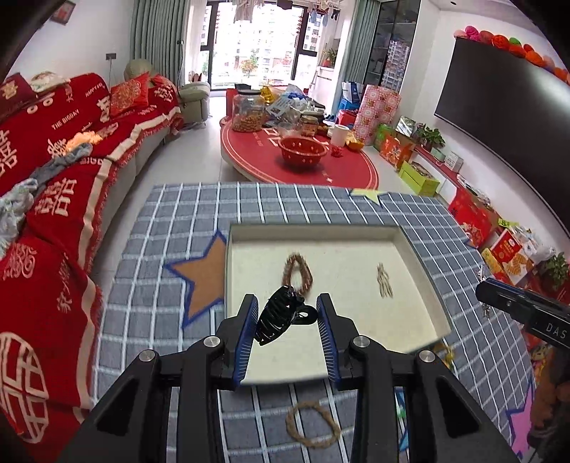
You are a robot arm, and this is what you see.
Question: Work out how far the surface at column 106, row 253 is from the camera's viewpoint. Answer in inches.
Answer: It's roughly 33.6 inches from the lens.

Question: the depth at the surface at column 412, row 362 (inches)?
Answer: Approximately 2.5 inches.

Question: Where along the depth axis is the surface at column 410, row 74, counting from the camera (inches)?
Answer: It's about 66.0 inches away.

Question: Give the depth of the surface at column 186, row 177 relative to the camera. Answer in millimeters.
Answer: Roughly 1392 millimeters.

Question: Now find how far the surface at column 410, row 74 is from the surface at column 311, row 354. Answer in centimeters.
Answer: Looks like 290.9 centimeters.

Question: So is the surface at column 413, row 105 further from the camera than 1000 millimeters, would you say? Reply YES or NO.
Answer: YES

